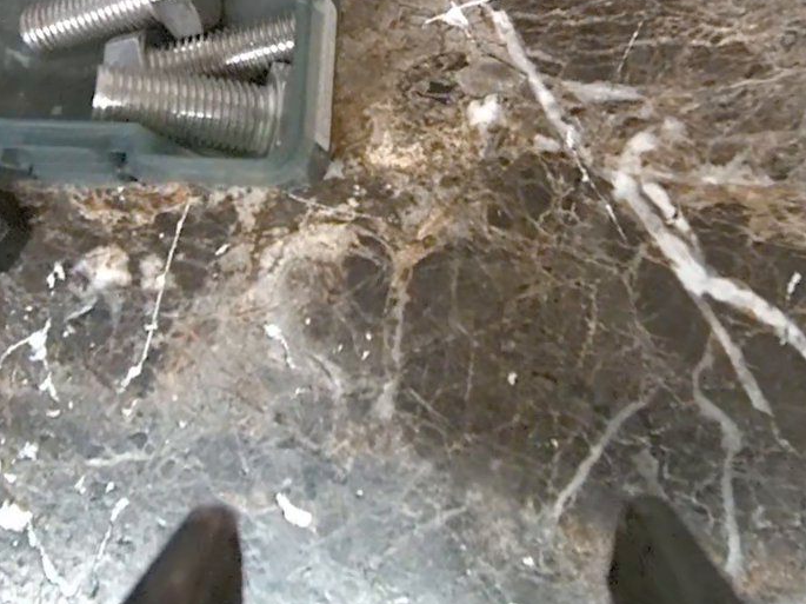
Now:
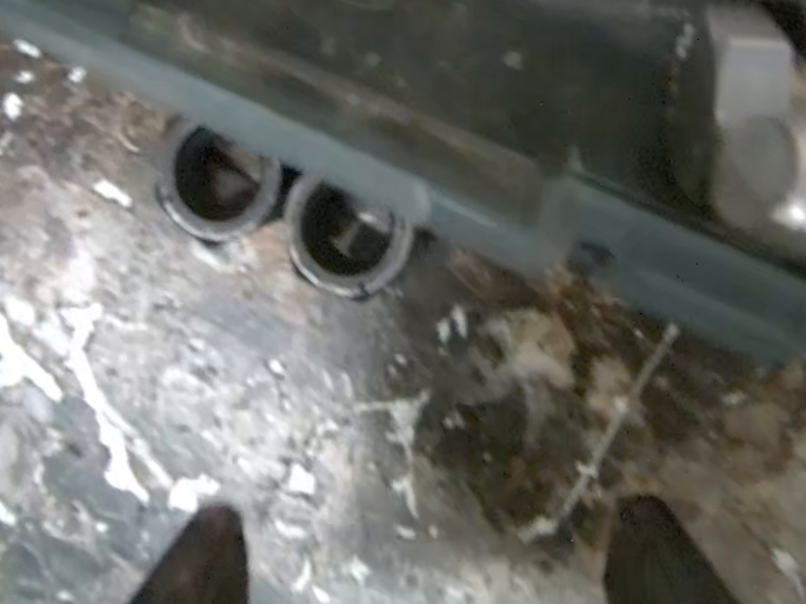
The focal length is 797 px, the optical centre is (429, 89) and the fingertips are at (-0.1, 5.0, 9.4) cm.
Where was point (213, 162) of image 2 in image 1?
out of view
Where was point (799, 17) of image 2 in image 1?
[164, 28]
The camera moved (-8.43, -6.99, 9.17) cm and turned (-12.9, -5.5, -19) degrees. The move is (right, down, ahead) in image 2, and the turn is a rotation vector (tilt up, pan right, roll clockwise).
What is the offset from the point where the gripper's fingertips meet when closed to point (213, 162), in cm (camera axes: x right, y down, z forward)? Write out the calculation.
Match in image 1: out of view, so can't triangulate
Estimated depth ≈ 13.6 cm
Right of the camera = (x − centre x) × depth / focal length = (213 − 429) × 13.6 / 797 = -3.7 cm
Down from the camera = (y − centre y) × depth / focal length = (162 − 89) × 13.6 / 797 = 1.2 cm
Offset = (right, down, depth) − fingertips = (-3.7, 1.2, 13.6) − (-0.1, 5.0, 9.4) = (-3.6, -3.8, 4.2) cm
Would the fingertips close on that exact spot? no
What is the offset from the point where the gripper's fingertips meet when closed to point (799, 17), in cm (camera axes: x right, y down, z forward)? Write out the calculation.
Match in image 1: (164, 28)
Lens distortion: small
With the camera's turn undone = (164, 28) rotated by (12.9, 5.5, 19) degrees = (299, -226)
Parallax in x = 299 − 799 = -500 px
Pixels from centre = 299 − 429 = -130 px
Depth = (focal length × move right − pixels from centre × move ahead) / parallax = (797 × (-8.43) − (-130) × 9.17) / (-500) = (-6718.71 − (-1192.1)) / (-500) = -5526.61 / (-500) = 11.1 cm
Right of the camera = (x − centre x) × depth / focal length = (799 − 429) × 11.1 / 797 = 5.2 cm
Down from the camera = (y − centre y) × depth / focal length = (17 − 89) × 11.1 / 797 = -1.0 cm
Offset = (right, down, depth) − fingertips = (5.2, -1.0, 11.1) − (-0.1, 5.0, 9.4) = (5.3, -6.0, 1.7) cm
Would the fingertips close on that exact spot? no
